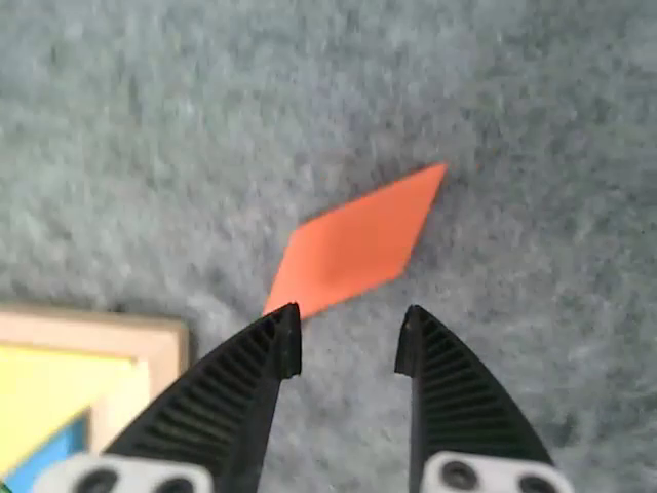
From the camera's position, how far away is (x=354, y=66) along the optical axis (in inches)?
5.40

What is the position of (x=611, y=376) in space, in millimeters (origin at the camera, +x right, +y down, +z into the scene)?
(87, 41, 148)

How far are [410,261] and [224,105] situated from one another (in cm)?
7.4

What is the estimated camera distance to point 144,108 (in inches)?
5.58

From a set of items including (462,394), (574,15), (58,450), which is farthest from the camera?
(58,450)

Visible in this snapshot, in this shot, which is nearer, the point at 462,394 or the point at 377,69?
the point at 462,394

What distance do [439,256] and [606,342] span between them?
0.059 meters

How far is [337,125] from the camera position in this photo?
5.52 inches

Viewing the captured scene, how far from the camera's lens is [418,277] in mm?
146

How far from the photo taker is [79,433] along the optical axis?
0.513 feet

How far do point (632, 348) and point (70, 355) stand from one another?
0.580 ft

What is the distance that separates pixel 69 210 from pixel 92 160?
18mm

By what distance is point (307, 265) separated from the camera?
0.452 feet

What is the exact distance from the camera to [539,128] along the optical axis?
13.7cm

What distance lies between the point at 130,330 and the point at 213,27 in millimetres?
95

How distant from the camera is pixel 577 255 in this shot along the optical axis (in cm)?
14.3

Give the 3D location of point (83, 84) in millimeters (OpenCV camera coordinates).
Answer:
(-77, -49, 141)

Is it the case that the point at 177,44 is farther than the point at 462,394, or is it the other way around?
the point at 177,44

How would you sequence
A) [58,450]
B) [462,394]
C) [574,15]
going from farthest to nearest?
[58,450] > [574,15] > [462,394]

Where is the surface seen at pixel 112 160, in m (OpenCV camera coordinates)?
(-0.070, -0.027, 0.145)

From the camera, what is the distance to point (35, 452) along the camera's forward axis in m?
0.153

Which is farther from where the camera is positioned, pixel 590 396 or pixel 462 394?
pixel 590 396
